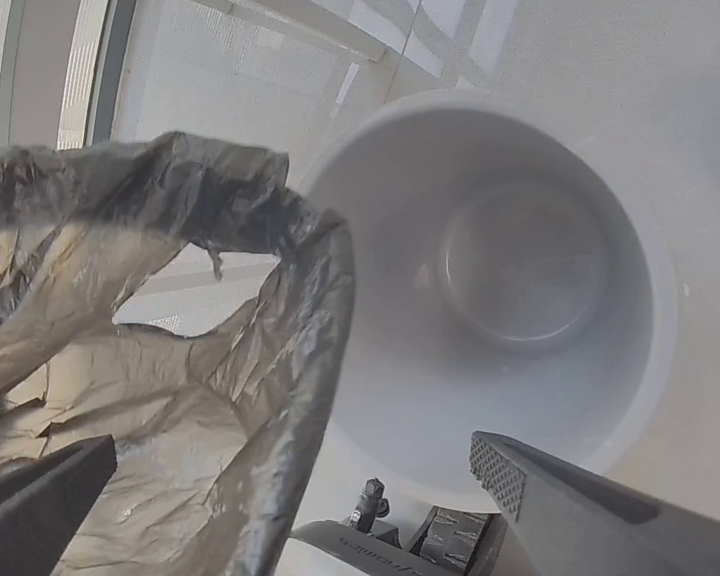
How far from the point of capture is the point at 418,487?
0.213 meters

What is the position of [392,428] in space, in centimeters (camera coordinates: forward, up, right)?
(26.2, -9.9, 2.5)

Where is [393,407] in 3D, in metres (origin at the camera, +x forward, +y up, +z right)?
(0.281, -0.089, 0.026)

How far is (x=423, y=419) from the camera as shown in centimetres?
27.9

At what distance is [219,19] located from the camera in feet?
1.887

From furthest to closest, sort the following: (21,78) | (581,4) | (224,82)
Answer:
(224,82)
(581,4)
(21,78)

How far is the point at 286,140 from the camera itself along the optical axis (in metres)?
0.542

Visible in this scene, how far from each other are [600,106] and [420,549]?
18.60 inches

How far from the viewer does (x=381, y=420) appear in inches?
10.40

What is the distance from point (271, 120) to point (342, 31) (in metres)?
0.229

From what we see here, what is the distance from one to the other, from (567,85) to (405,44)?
0.644 ft

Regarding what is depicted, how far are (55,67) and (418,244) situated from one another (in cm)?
35.5

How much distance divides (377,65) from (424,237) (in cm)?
23.7

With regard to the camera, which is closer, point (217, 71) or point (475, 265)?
point (475, 265)

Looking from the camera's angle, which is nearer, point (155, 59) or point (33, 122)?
point (33, 122)

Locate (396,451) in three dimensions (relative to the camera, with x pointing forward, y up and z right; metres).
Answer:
(0.241, -0.106, 0.026)

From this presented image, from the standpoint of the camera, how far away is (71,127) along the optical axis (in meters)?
0.856

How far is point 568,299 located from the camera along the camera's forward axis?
14.11 inches

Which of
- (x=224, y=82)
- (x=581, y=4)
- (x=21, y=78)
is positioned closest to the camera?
(x=21, y=78)

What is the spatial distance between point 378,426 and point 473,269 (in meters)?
0.219

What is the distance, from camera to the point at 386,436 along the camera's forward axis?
0.253 metres

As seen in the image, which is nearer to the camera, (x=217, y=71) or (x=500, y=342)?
(x=500, y=342)

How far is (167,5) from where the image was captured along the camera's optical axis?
0.658 meters
